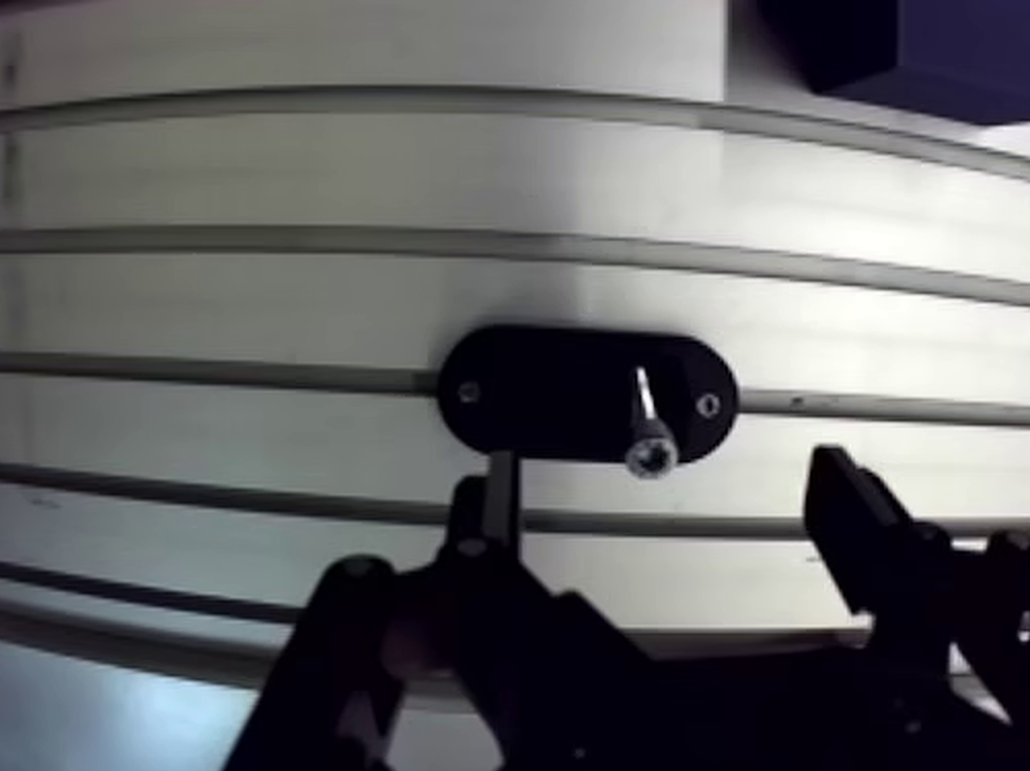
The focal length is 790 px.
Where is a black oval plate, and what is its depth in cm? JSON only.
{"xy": [537, 391], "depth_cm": 26.6}
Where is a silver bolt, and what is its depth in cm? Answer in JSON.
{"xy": [646, 428], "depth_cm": 23.0}
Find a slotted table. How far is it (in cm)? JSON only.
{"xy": [177, 288], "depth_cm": 27.0}
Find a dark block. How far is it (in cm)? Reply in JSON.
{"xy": [936, 54], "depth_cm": 18.2}
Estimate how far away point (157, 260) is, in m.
0.27
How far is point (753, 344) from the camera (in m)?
0.27
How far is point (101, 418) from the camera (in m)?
0.28
